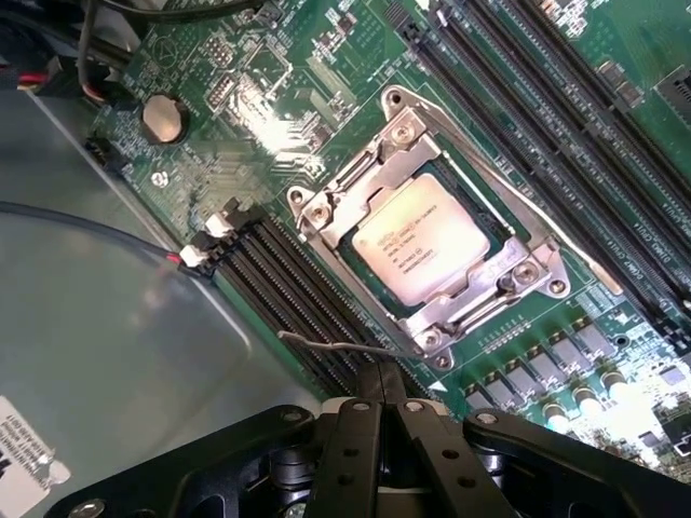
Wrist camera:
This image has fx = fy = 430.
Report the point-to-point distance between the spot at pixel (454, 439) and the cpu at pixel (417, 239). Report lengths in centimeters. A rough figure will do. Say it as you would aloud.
Nine centimetres
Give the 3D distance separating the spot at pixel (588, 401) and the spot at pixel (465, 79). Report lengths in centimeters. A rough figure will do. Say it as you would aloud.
Thirteen centimetres
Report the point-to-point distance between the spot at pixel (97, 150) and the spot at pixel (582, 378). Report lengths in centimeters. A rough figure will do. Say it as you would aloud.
Twenty-four centimetres
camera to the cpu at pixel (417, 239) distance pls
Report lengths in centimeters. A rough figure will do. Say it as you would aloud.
Seventeen centimetres
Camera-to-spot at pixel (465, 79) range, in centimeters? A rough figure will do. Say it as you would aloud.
Fifteen centimetres
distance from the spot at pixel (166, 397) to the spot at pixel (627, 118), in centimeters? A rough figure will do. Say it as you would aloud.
Nineteen centimetres
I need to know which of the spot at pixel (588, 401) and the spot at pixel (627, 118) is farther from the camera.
The spot at pixel (588, 401)
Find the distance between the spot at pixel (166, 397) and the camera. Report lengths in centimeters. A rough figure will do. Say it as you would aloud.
Sixteen centimetres
